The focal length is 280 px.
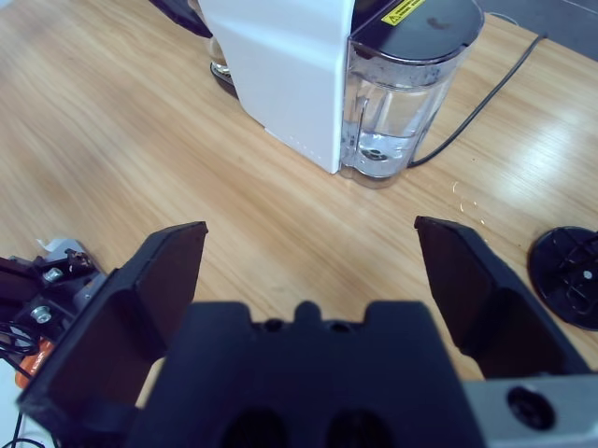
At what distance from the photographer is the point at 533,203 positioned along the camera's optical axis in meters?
0.321

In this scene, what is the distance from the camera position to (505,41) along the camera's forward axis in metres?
0.428

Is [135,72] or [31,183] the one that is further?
[135,72]

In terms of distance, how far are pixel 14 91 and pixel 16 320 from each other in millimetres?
462

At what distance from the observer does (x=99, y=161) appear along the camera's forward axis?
38.5 centimetres

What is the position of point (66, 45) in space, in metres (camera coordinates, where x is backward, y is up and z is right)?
(-0.502, 0.362, -0.452)

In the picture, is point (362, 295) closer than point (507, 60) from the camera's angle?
Yes

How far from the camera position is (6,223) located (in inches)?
14.07

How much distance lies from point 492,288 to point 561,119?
44.5 centimetres

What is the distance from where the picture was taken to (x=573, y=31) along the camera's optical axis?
1.556 metres

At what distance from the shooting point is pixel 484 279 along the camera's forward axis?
3.06 inches

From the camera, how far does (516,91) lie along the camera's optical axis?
38.6cm

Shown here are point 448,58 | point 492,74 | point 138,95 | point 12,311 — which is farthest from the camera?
point 138,95

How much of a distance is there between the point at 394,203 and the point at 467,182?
0.094m

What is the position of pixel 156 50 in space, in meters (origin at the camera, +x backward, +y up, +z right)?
(-0.472, 0.321, -0.259)

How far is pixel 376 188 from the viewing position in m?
0.340

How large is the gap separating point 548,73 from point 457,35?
0.338 metres

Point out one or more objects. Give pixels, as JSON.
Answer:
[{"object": "water tank", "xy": [402, 89]}]
